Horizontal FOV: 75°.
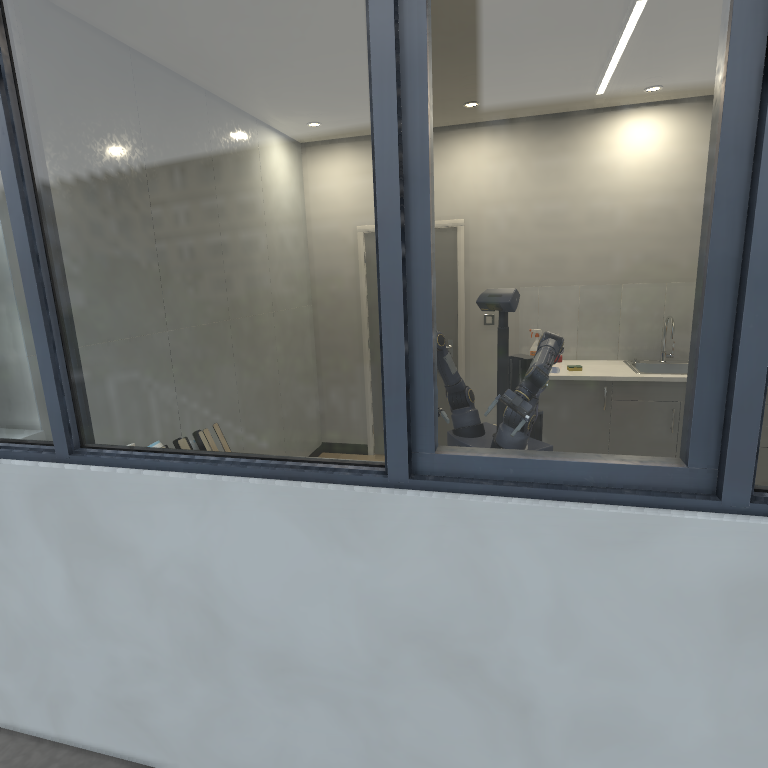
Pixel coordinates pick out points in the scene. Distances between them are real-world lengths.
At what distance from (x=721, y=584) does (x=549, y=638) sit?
41.3 cm

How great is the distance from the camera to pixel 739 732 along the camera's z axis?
1178 millimetres

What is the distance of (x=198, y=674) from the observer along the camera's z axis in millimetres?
1599

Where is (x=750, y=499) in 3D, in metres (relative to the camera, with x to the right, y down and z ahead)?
(0.814, 0.257, 1.105)

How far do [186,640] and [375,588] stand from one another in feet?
2.279

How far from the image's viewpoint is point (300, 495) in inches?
53.12

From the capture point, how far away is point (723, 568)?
3.625 ft

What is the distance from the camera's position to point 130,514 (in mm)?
1523

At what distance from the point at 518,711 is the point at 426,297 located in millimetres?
1115

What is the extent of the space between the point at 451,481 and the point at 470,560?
0.204m

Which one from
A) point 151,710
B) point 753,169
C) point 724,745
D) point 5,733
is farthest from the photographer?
point 5,733

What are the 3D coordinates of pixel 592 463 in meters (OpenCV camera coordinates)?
(0.497, 0.190, 1.187)

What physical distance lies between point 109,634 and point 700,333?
195.1 cm

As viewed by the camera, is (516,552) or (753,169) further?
(516,552)

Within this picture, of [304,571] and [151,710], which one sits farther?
[151,710]

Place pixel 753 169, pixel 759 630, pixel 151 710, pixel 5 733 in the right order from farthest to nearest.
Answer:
pixel 5 733
pixel 151 710
pixel 759 630
pixel 753 169

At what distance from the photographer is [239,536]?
1434mm

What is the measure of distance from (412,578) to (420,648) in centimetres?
21.3

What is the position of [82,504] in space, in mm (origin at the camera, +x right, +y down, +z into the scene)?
(-949, 379, 1566)

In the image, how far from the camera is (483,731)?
1365 millimetres

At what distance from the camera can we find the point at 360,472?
52.86 inches

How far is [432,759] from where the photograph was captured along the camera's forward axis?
4.696ft

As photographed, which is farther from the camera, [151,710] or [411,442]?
[151,710]
